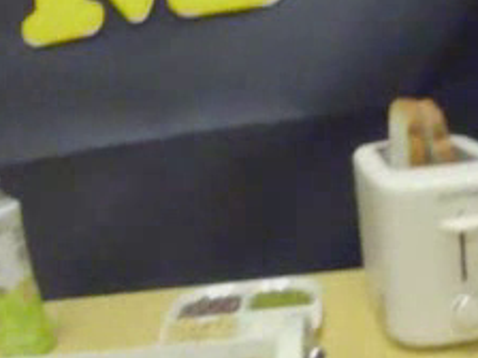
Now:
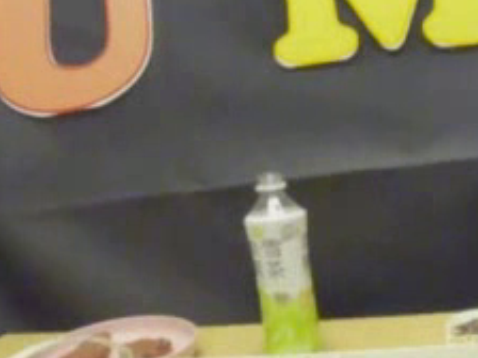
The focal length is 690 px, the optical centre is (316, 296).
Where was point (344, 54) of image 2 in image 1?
[89, 29]
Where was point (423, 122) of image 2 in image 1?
[170, 94]
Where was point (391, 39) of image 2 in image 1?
[136, 11]
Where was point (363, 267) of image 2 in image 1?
[114, 242]
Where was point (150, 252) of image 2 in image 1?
out of view
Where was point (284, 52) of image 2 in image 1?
[32, 31]
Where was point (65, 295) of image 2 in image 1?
out of view
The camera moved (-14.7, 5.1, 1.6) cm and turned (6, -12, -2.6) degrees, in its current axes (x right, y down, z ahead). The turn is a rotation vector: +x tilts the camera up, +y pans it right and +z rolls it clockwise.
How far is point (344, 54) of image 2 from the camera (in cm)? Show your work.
Same point in image 1: (89, 29)
Lens distortion: too large to triangulate
Depth by eye ≈ 87.4 cm
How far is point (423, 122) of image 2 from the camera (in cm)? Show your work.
Same point in image 1: (170, 94)
Lens distortion: too large to triangulate
Depth by eye ≈ 87.5 cm
